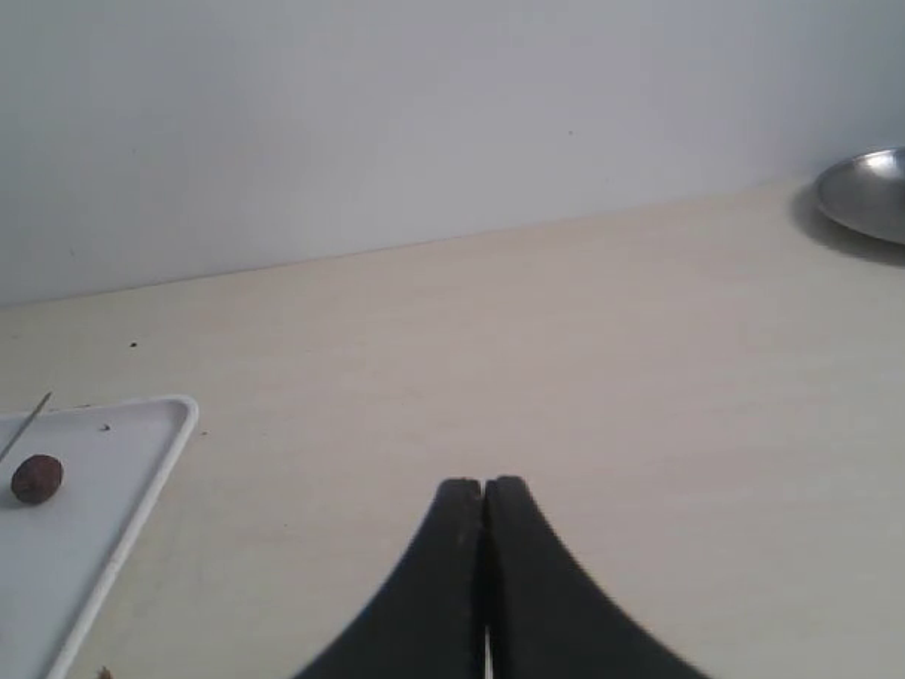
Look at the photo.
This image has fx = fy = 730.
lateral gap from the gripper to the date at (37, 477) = 24.7 cm left
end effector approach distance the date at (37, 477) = 27.0 cm
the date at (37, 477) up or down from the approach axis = down
